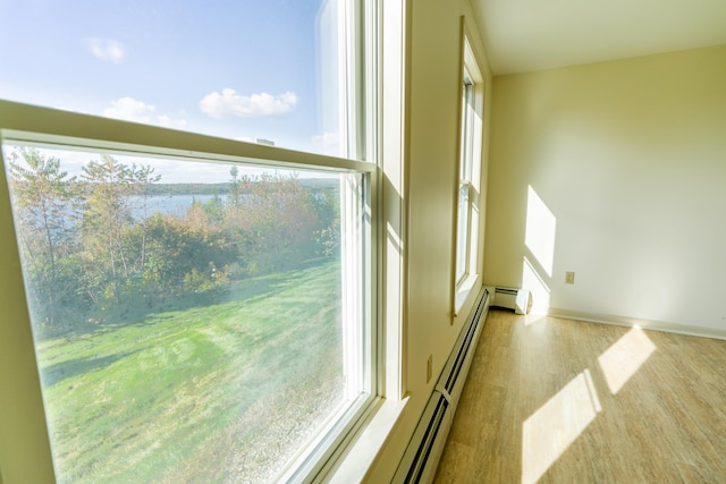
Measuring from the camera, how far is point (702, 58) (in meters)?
2.76

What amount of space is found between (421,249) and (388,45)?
2.37 feet

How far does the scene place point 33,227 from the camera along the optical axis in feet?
1.27

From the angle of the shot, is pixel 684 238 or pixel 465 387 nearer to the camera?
pixel 465 387

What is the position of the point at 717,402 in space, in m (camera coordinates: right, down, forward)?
(2.11, 0.96, 2.03)

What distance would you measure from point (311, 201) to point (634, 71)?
351 cm

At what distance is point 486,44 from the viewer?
2701 millimetres

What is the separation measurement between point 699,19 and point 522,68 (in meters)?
1.20

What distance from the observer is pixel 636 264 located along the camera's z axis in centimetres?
313

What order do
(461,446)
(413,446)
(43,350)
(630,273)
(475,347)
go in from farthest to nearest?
(630,273) → (475,347) → (461,446) → (413,446) → (43,350)

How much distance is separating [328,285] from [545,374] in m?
2.07

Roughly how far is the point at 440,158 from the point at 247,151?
3.80 feet

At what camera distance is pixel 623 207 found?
3.12 m

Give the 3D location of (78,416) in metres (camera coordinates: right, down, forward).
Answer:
(-0.37, 0.23, 0.44)

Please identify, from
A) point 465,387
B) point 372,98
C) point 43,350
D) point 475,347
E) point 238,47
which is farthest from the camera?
point 475,347

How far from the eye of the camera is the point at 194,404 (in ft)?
1.98

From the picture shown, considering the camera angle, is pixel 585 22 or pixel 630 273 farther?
pixel 630 273

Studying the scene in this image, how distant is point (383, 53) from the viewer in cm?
105

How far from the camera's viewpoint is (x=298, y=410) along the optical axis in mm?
884

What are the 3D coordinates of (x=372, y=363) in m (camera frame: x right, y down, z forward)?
(0.03, 0.42, 1.17)

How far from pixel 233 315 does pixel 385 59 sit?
0.87 metres

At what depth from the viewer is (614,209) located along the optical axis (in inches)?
124

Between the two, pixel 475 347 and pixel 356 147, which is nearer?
pixel 356 147
